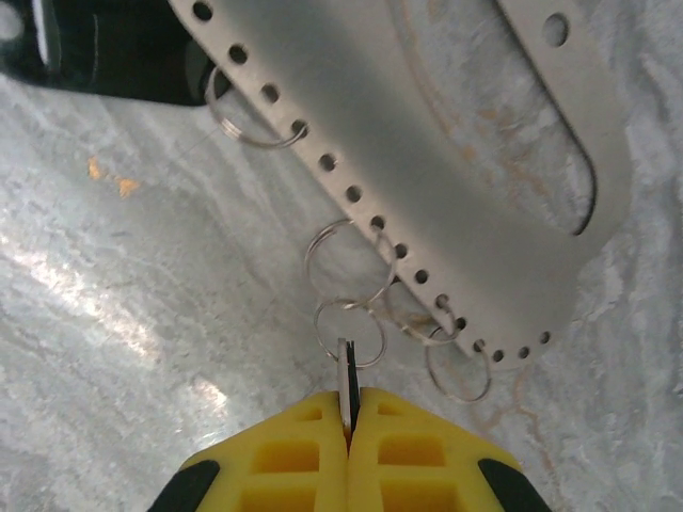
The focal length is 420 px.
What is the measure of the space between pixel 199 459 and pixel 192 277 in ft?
0.164

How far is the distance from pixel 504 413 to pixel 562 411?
0.076 feet

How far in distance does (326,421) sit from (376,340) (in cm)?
4.6

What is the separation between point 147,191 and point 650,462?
0.197 meters

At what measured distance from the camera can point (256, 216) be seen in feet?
0.344

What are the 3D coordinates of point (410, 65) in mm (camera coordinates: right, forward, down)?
(17, 105, -48)

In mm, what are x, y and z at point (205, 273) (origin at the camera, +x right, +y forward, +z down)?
(-35, 105, 4)

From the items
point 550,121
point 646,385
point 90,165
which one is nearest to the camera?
point 90,165

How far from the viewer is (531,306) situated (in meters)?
0.129

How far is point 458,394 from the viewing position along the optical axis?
130 mm

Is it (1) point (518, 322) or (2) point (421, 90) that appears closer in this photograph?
(2) point (421, 90)

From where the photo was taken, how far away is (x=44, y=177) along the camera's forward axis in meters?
0.093

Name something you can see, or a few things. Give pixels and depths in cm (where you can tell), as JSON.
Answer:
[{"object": "keyring plate", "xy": [426, 160]}, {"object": "thin key", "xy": [346, 382], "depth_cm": 8.6}, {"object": "small split ring", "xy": [350, 334]}]

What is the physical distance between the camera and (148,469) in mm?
113

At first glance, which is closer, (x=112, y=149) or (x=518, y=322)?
(x=112, y=149)

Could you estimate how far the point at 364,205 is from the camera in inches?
4.34

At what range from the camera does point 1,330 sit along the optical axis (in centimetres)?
9.8

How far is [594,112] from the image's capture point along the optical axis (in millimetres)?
119
